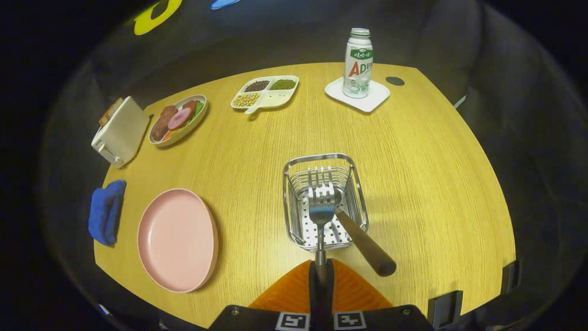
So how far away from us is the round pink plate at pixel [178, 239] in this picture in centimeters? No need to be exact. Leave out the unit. 27
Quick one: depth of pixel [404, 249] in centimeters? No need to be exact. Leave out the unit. 21
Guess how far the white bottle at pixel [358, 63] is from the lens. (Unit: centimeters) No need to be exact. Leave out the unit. 32
